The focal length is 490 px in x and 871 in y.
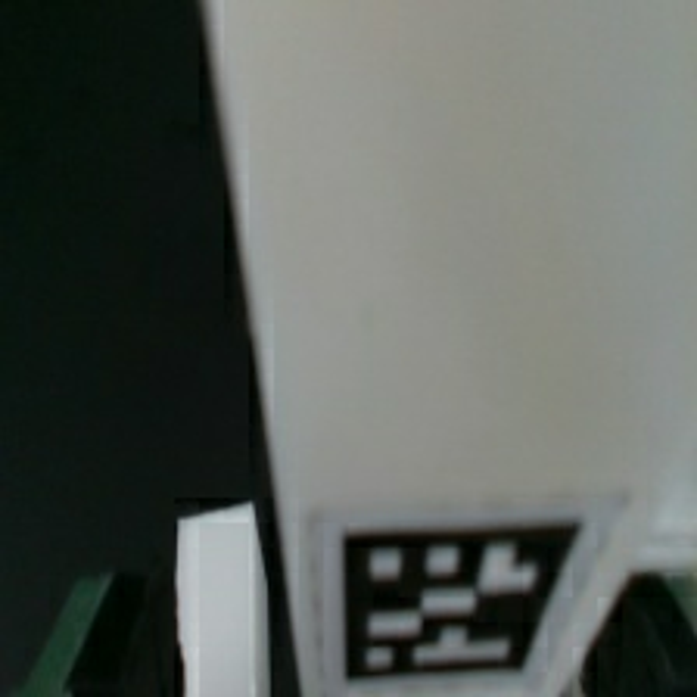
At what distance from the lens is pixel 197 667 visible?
120 mm

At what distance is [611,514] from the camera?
4.1 centimetres

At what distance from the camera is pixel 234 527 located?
13.4 cm

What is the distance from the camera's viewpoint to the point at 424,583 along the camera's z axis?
0.045 m

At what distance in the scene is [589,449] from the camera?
36mm

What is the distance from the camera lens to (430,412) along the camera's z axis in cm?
3.4

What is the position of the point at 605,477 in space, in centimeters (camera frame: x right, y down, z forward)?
(1.9, 0.6, 3.8)

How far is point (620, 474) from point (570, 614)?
0.015 m

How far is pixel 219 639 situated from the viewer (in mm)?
122

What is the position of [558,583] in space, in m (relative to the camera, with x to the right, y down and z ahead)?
(0.019, 0.013, 0.046)

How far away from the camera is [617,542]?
43 mm

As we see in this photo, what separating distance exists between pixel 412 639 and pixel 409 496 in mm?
16

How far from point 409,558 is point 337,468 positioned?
1.0 cm

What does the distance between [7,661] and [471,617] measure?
0.549ft

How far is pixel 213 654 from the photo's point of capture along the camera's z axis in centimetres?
12.1

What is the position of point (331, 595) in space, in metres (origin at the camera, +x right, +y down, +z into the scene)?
(-0.002, 0.013, 0.045)

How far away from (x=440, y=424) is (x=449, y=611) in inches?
0.71
